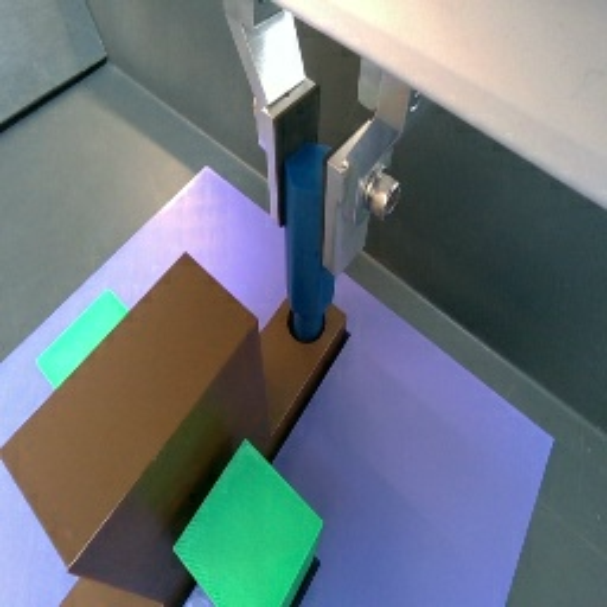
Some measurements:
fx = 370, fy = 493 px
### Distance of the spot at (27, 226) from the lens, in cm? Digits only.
29.6

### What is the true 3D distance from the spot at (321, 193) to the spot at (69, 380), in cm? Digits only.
8.5

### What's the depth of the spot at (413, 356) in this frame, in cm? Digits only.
18.8

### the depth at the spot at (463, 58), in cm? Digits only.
6.5

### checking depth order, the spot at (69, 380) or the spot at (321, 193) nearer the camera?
spot at (69, 380)

